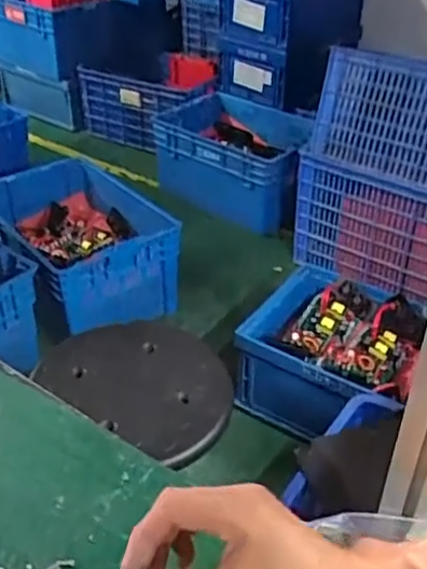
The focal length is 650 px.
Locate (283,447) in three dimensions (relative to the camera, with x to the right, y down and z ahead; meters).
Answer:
(0.168, 0.395, 1.566)

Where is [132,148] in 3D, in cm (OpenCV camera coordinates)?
(-34.3, -57.4, 274.4)

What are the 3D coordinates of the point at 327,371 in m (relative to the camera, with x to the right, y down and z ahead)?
(0.251, 0.191, 1.428)

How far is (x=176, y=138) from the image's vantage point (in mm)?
2231

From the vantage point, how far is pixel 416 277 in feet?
6.326

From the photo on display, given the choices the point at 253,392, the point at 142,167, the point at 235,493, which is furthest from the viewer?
the point at 142,167

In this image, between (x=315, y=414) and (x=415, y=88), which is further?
(x=415, y=88)

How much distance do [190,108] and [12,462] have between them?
203.0 cm

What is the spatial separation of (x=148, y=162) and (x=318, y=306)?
1403 mm

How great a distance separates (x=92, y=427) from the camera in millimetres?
624

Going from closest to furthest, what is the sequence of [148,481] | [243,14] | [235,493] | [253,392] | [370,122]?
[235,493] → [148,481] → [253,392] → [370,122] → [243,14]

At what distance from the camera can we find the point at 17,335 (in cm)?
154.3

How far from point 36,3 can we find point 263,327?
1.543 m

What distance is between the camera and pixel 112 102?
2.601 m

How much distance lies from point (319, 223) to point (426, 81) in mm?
518

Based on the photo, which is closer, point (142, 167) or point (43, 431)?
point (43, 431)

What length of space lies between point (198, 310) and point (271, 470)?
60.7 centimetres

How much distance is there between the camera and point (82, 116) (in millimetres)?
2709

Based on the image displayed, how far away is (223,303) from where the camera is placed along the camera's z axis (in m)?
1.978

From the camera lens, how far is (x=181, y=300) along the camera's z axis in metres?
1.921

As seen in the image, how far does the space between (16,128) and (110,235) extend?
1.998ft

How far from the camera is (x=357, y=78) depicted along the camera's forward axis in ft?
5.799

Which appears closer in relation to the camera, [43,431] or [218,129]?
[43,431]
